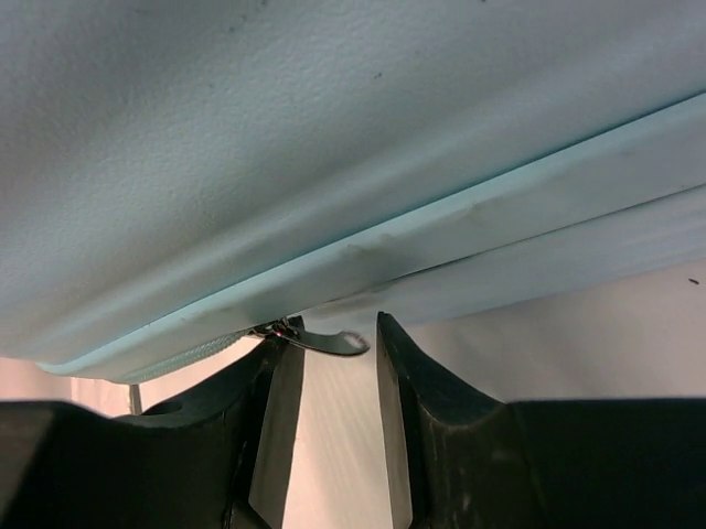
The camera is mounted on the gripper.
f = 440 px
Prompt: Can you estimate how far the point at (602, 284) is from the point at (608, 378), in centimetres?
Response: 4.0 centimetres

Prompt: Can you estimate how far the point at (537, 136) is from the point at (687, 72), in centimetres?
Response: 2.4 centimetres

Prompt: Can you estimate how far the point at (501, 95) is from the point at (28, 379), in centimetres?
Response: 58.0 centimetres

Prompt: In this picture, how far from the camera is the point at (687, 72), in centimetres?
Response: 7.1 centimetres

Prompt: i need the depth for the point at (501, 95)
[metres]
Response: 0.070 metres

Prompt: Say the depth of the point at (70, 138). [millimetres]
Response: 69 millimetres

